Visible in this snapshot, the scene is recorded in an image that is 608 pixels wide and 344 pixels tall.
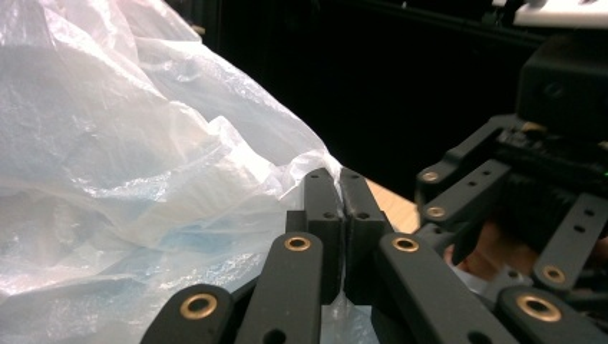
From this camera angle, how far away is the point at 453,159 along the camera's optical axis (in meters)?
0.149

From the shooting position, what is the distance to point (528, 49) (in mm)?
953

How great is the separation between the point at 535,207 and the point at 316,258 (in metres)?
0.128

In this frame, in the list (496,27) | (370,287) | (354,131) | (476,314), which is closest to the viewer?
(476,314)

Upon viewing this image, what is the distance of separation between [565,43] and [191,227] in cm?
18.4

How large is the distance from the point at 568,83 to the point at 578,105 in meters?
0.010

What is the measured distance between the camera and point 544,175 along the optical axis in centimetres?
13.8

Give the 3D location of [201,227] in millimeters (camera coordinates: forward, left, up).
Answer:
(149, 49, -26)

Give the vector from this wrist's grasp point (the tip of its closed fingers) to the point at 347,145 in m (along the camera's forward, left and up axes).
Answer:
(1.416, -0.204, 0.139)

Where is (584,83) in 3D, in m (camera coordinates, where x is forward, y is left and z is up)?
(0.122, -0.111, 0.035)

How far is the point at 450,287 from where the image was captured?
0.191 ft

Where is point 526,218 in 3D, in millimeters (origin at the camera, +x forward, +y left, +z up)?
(147, -106, -22)

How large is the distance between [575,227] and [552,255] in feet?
0.065

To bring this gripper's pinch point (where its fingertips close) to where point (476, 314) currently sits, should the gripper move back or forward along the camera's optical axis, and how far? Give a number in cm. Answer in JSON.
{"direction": "back", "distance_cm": 6.2}

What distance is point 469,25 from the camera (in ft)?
3.404

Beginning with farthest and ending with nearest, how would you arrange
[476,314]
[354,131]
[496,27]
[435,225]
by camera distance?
[354,131], [496,27], [435,225], [476,314]

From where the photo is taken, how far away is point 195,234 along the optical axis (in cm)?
14.9

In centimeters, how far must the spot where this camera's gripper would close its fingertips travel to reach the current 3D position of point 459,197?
6.2

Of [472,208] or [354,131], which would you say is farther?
[354,131]

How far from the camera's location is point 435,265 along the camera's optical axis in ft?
0.210

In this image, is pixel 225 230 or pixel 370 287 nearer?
pixel 370 287

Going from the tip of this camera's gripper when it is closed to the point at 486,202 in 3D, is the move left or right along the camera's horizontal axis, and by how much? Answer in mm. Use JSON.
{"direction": "right", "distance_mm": 74}

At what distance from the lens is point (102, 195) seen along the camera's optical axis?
0.463 feet

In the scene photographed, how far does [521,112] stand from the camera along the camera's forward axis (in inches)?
5.93

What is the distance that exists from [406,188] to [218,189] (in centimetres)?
131.7

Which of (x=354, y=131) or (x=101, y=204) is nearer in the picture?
(x=101, y=204)

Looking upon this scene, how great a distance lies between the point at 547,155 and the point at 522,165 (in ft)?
0.034
